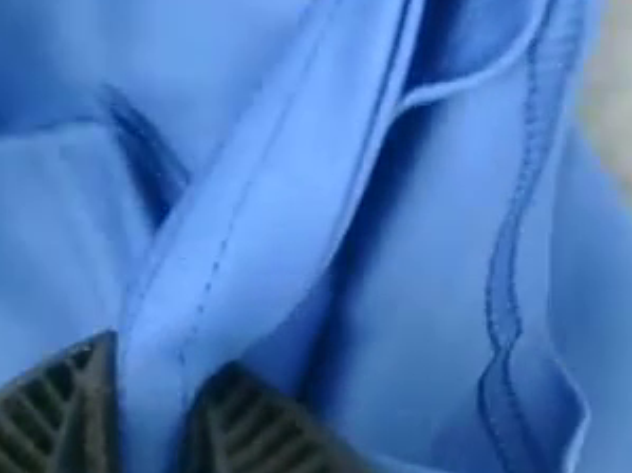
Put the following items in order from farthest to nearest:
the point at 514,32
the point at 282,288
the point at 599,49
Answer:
the point at 599,49, the point at 514,32, the point at 282,288

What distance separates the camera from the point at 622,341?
7.61 inches

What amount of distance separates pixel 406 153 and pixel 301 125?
41 mm

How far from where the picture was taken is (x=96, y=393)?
117mm

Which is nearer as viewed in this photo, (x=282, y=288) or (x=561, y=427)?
(x=282, y=288)

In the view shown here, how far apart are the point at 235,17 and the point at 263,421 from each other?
95 mm

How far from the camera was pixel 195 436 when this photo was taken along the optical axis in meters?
0.116

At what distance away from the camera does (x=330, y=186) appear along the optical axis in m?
0.118

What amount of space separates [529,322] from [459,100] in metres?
0.043

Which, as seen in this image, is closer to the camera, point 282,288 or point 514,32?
point 282,288

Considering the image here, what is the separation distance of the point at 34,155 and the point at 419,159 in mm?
73

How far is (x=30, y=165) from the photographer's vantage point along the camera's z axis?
0.176 meters

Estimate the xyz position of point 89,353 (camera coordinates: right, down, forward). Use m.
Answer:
(-0.030, 0.016, 0.125)

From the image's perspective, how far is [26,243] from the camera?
0.582 ft

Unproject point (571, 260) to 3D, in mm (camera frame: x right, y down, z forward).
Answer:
(48, 5, 188)

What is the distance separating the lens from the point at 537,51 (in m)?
0.147

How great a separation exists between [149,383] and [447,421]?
2.70 inches

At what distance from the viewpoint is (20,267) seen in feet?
0.583

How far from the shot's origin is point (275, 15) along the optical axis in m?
0.182

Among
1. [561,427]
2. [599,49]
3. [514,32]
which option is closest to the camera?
[514,32]

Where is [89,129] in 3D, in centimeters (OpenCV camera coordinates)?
(-4.3, -2.0, 17.8)

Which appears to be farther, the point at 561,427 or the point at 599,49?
the point at 599,49

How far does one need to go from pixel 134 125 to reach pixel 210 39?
0.073ft
